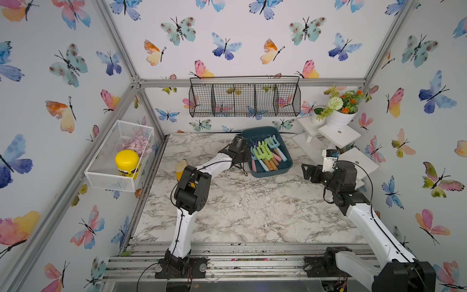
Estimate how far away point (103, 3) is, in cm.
70.9
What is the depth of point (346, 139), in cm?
91.7
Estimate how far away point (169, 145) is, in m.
1.199
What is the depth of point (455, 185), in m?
0.565
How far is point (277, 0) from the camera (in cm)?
72.7
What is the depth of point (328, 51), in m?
0.866
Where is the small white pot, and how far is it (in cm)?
(316, 110), 104.2 cm
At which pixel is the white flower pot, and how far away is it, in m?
(338, 120), 0.894 m
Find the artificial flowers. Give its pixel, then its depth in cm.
(348, 103), 84.3 cm
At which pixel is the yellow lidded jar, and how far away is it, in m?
(127, 160), 0.645 m
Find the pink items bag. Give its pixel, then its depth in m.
(140, 144), 0.705 m
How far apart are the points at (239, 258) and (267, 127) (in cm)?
77.5
